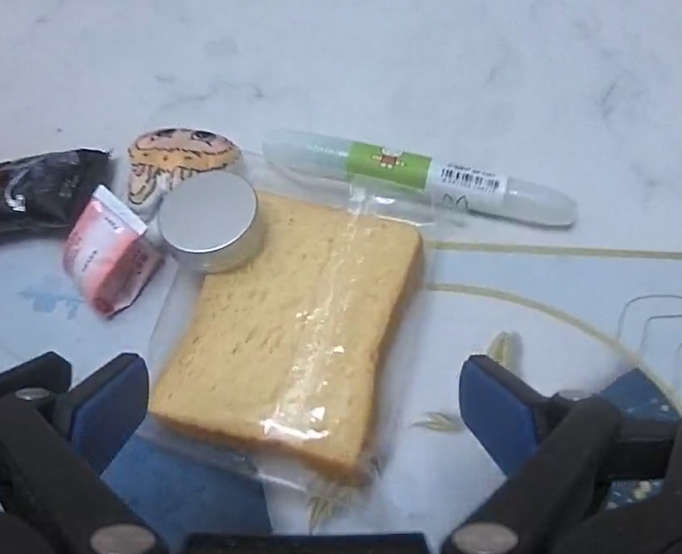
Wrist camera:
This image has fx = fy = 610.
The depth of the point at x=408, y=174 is 259mm.
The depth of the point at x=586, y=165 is 277mm.
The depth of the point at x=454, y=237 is 261mm.
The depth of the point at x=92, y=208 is 237mm.
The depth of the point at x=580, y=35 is 326mm.
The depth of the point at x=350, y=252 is 233mm.
